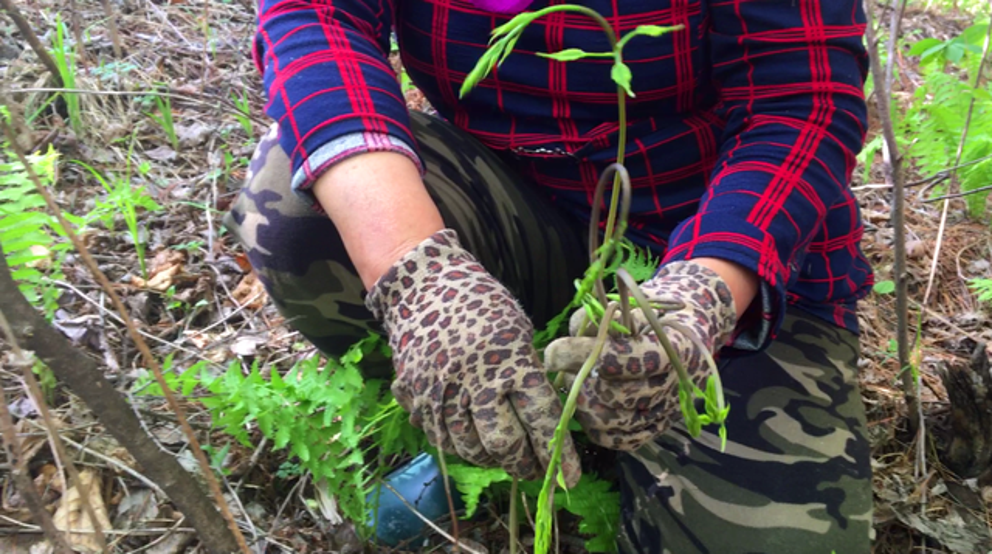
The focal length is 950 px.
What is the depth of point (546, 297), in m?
0.928
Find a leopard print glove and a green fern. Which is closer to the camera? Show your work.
Leopard print glove: pixel (468, 360), depth ~ 61.2 cm
Green fern: pixel (306, 416), depth ~ 73.8 cm
Depths: 61.2 < 73.8
Answer: leopard print glove
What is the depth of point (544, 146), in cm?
86.2
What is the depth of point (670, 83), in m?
0.815
